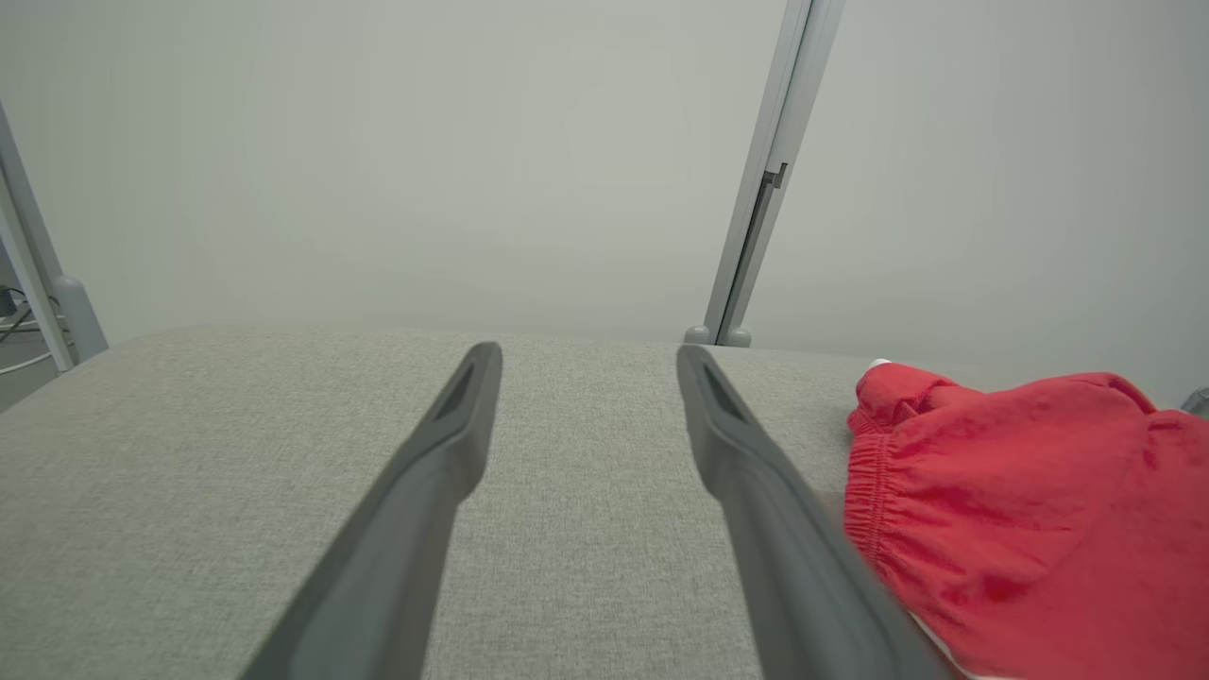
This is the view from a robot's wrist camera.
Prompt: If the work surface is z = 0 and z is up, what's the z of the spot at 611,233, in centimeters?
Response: About 2.3 cm.

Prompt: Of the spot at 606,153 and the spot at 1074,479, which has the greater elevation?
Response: The spot at 606,153.

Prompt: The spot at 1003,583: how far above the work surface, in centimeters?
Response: About 3.7 cm.

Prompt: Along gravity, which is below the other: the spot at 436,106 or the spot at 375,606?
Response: The spot at 375,606.

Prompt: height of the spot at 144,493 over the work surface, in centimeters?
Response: About 0.0 cm.

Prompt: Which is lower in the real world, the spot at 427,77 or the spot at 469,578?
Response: The spot at 469,578.

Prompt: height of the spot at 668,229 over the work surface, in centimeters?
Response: About 3.7 cm.

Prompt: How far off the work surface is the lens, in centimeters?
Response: About 20.0 cm.

